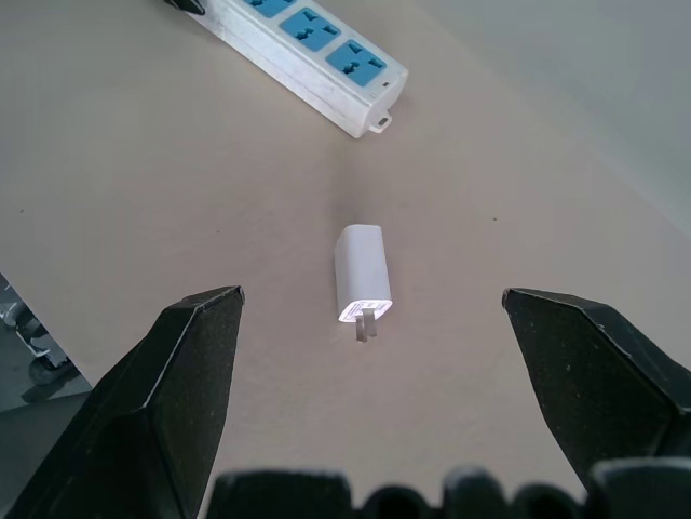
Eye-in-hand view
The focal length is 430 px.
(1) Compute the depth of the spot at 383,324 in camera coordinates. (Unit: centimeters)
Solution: 26.1 cm.
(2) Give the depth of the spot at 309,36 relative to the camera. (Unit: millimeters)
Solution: It's roughly 288 mm from the lens.
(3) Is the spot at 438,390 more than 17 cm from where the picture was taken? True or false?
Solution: true
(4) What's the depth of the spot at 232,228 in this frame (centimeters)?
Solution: 26.2 cm, roughly.
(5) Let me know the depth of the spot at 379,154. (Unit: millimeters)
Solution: 319 mm from the camera.
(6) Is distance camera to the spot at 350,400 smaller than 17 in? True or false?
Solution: true
